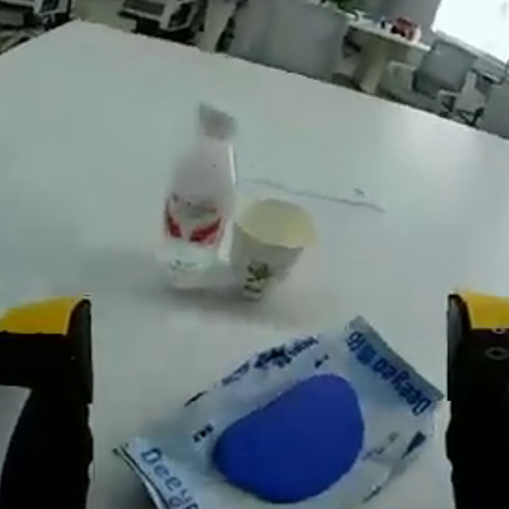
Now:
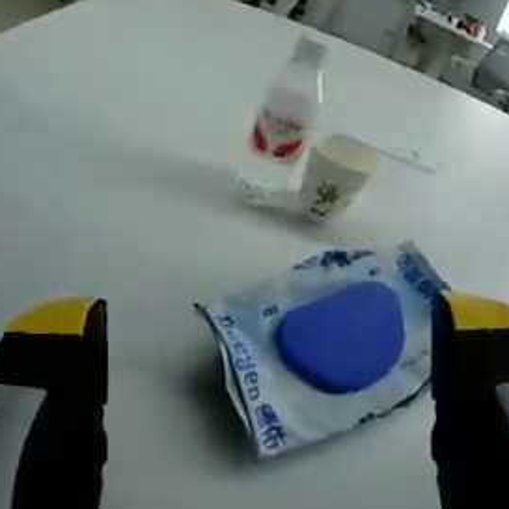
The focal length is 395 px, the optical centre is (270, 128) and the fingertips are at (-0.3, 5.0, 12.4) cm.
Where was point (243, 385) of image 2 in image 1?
out of view
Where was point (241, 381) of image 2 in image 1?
out of view
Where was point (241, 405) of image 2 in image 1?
out of view
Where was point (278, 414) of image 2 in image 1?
out of view
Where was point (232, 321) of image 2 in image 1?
[160, 453]
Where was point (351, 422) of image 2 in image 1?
out of view
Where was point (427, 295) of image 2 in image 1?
[386, 374]
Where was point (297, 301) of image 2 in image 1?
[233, 415]
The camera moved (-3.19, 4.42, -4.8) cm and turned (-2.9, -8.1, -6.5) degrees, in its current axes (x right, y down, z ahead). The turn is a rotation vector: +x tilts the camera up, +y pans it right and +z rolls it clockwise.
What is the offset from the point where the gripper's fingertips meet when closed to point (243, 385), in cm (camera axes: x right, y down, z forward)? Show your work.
Same point in image 1: out of view, so can't triangulate
Depth by eye ≈ 18.3 cm
Right of the camera ≈ -1.5 cm
Down from the camera ≈ 14.1 cm
From the fingertips = (right, down, depth) - fingertips = (-1.5, 14.1, 18.3) - (-0.3, 5.0, 12.4) = (-1.2, 9.1, 5.9) cm
Between the fingers? no
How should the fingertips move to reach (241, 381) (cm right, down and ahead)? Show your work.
Same point in image 1: out of view, so can't triangulate
Depth by eye ≈ 18.3 cm
Right of the camera ≈ -1.6 cm
Down from the camera ≈ 13.8 cm
From the fingertips = (right, down, depth) - fingertips = (-1.6, 13.8, 18.3) - (-0.3, 5.0, 12.4) = (-1.3, 8.8, 5.9) cm
Between the fingers? no
